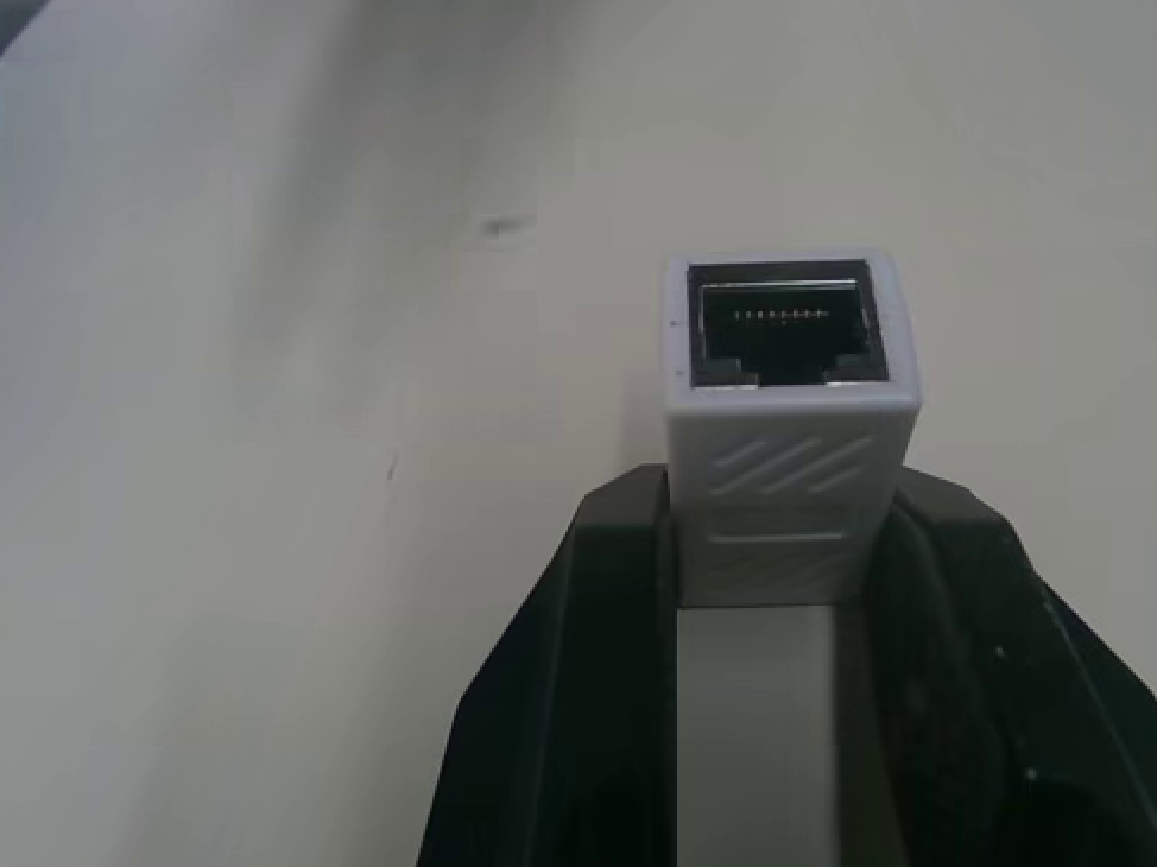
> Would the white coupler seen at x=785, y=416 go between two walls 40 millimetres apart?
Yes
